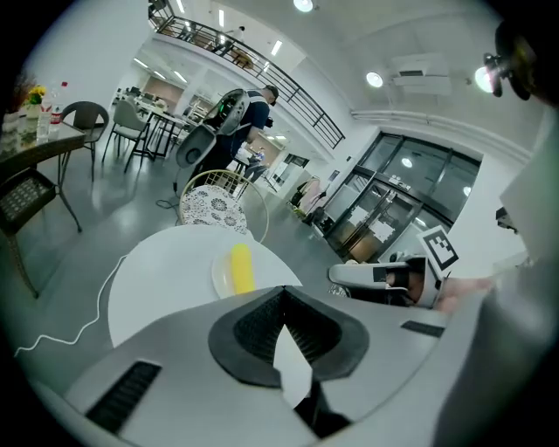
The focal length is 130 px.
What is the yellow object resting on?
It is resting on a plate on the round white table.
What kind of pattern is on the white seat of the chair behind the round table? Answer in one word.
Lace
Quick check: how far is the spot at x=239, y=265 from the surface at x=275, y=118? Use m.
5.10 m.
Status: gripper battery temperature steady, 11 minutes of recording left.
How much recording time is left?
11 minutes
camera to the surface at x=213, y=262 distance pls
Use m.
0.31 m.
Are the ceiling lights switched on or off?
The ceiling lights are switched on.
Guess how far the surface at x=267, y=235 is from the lens. Use m.
2.17 m.
Tell me the distance from the camera to the surface at x=378, y=229. Use m.
3.03 m.
